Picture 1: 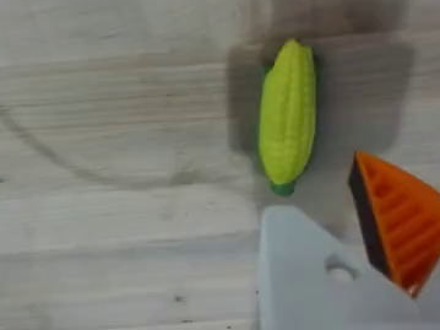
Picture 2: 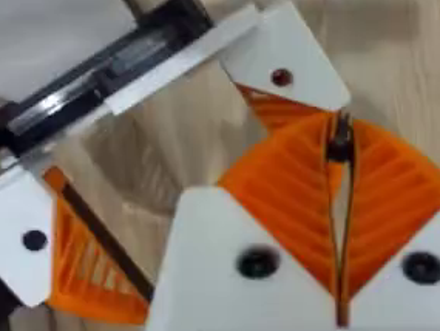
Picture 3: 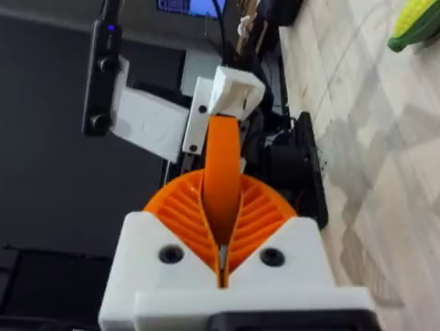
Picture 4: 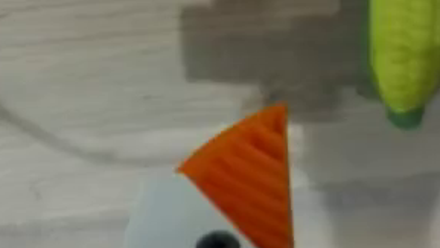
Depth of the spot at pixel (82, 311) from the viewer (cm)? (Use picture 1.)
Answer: About 34.0 centimetres.
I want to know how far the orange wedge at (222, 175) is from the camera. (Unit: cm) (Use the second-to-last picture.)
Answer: The camera is 14.6 centimetres from the orange wedge at (222, 175).
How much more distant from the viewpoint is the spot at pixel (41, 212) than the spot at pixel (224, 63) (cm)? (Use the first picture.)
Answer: Around 4.4 centimetres deeper.
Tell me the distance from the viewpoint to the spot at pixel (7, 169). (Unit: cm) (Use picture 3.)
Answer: Around 214.7 centimetres.
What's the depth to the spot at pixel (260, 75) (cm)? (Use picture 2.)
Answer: Close to 24.2 centimetres.
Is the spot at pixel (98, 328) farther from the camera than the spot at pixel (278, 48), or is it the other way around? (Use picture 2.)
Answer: The spot at pixel (98, 328) is farther.
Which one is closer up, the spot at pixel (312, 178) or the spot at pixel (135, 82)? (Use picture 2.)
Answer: The spot at pixel (312, 178) is nearer the lens.
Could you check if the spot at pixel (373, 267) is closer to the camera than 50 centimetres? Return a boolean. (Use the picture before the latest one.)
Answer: true
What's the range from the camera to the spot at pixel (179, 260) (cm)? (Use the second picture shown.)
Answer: 14.9 centimetres from the camera.
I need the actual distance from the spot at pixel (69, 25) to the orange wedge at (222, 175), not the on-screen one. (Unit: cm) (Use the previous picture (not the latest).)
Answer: approx 329.9 centimetres
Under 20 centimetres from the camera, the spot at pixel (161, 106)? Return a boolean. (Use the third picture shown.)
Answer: false
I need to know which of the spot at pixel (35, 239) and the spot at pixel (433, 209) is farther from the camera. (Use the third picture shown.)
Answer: The spot at pixel (35, 239) is the more distant one.
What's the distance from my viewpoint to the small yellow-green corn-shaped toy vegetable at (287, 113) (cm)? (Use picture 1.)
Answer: 25.1 centimetres or so.
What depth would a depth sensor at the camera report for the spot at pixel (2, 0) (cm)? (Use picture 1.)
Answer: Roughly 25.2 centimetres from the viewpoint.
